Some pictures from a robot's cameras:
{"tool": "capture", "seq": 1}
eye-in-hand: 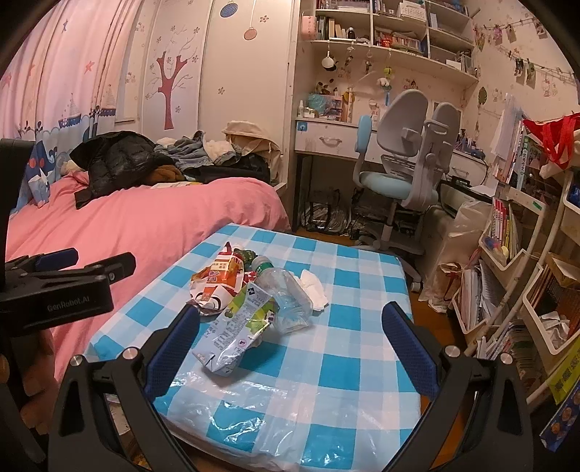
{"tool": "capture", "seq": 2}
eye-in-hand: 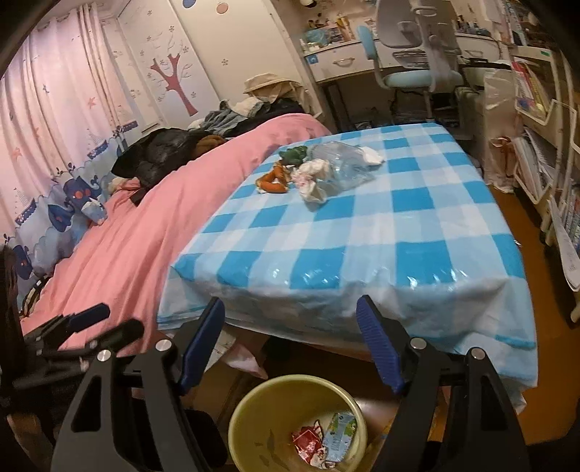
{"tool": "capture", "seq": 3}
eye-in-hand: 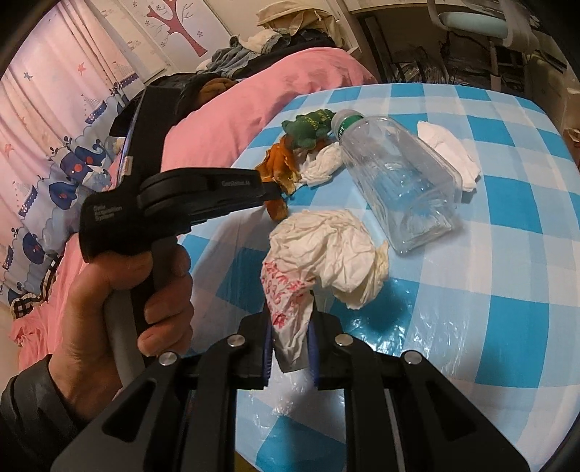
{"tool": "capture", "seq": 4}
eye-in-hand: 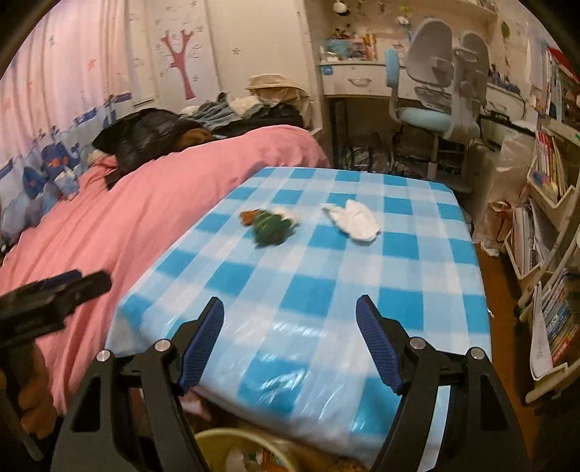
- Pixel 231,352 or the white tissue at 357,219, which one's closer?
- Pixel 231,352 sits closer.
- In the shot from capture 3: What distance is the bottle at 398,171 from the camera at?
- Maybe 12.6 cm.
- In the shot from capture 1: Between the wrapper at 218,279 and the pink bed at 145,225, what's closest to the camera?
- the wrapper
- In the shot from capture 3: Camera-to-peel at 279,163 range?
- Close to 23.3 cm.
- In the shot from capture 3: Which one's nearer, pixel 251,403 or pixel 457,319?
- The nearer one is pixel 457,319.
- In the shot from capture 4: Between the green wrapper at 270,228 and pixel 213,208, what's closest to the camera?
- The green wrapper at 270,228 is closer.
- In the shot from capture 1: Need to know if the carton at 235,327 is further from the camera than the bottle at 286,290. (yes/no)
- no
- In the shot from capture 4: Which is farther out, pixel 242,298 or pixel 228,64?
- Pixel 228,64 is the farther one.
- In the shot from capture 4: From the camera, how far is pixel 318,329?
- Roughly 21.5 cm from the viewpoint.
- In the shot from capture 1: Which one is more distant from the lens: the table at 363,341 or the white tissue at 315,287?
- The farther one is the white tissue.
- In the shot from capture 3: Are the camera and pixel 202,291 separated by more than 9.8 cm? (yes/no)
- yes
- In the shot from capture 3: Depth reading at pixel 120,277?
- The depth is 8.7 cm.
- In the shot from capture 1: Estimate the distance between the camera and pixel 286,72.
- Around 97.0 cm.
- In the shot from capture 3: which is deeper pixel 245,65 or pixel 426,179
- Pixel 245,65 is the more distant one.
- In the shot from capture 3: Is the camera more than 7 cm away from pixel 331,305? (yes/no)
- yes
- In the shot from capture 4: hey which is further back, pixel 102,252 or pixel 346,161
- Pixel 346,161 is deeper.
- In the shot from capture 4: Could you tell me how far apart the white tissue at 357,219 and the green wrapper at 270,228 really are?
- I'd say 13.8 cm.
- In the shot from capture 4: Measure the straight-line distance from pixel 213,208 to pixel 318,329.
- Around 34.5 cm.
